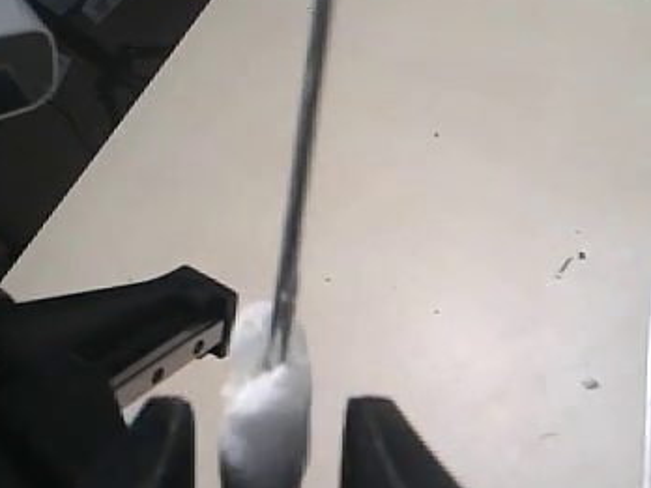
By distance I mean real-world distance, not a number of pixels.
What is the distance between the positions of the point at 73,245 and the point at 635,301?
1.834 ft

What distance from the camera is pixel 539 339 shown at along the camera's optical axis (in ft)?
1.39

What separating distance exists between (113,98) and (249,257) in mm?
1309

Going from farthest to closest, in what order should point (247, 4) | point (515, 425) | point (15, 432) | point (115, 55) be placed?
point (115, 55) → point (247, 4) → point (515, 425) → point (15, 432)

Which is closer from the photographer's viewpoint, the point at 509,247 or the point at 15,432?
the point at 15,432

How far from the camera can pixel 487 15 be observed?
22.64 inches

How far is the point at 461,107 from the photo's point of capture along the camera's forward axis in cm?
54.6

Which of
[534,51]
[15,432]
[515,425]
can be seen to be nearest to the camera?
[15,432]

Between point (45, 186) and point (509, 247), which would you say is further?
point (45, 186)

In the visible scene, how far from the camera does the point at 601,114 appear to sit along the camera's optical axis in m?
0.47

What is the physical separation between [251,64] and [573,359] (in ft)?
1.47

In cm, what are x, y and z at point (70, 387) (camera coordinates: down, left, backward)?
(2.9, 5.1, -18.4)

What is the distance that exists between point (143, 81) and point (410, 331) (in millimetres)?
1431

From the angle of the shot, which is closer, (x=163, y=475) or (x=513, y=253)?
(x=163, y=475)

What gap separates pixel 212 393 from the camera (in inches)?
22.41

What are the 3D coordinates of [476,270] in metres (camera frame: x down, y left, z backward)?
(0.013, -0.076, -0.471)

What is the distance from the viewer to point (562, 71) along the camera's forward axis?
504mm

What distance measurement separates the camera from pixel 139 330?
0.737ft

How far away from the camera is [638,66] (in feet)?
1.54

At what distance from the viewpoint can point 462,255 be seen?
1.584 feet

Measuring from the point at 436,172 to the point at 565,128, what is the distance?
81mm

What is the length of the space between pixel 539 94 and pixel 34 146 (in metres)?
1.61

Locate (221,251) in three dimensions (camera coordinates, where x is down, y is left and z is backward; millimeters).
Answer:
(5, 73, -646)
